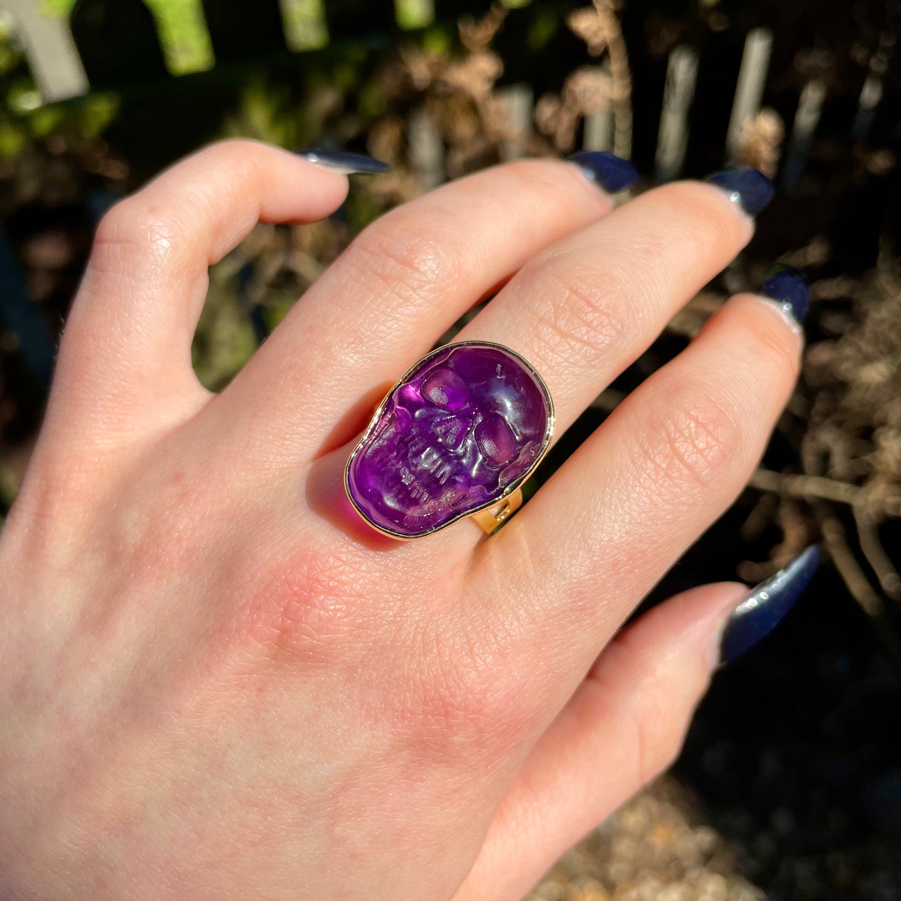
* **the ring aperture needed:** 2.2 cm
